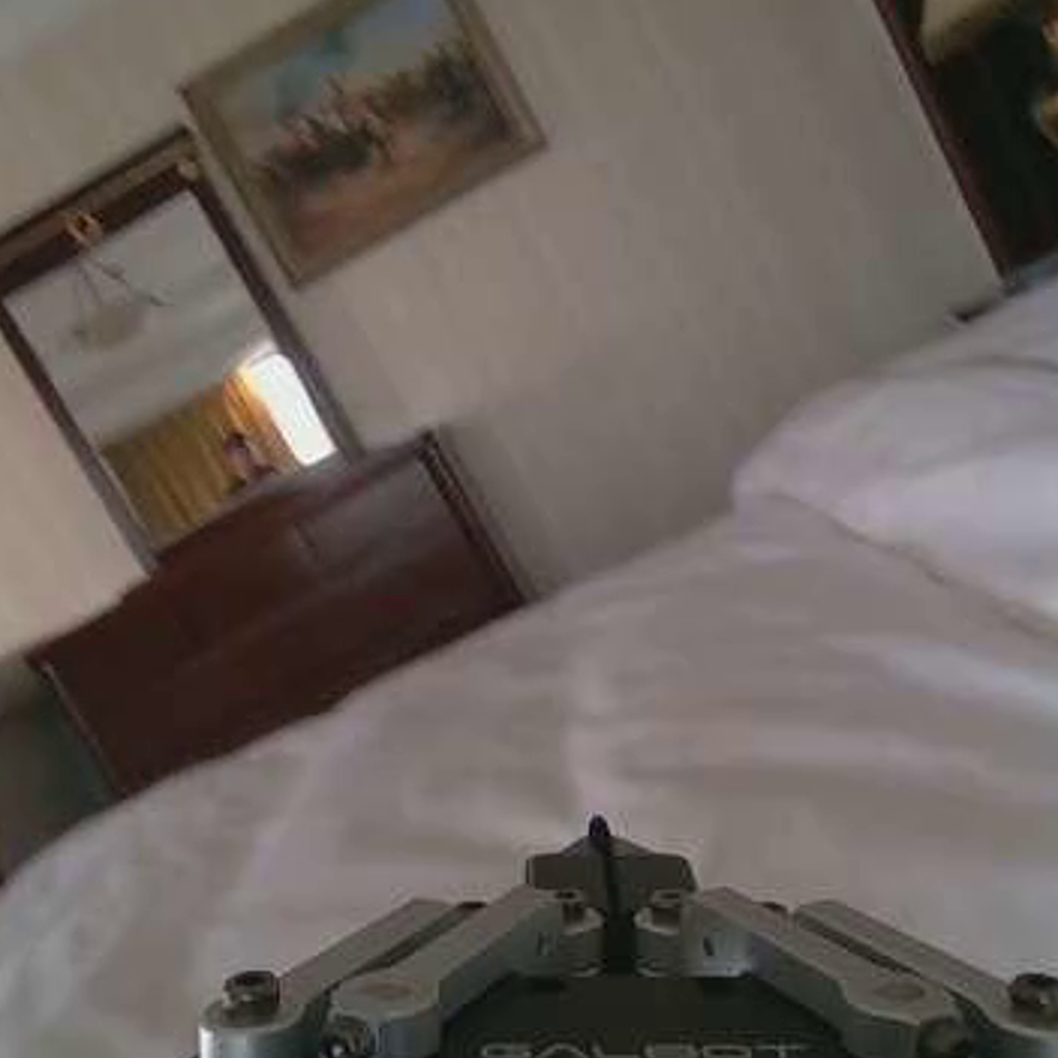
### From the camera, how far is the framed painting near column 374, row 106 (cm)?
319.4 cm

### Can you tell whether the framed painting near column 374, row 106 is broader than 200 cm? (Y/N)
N

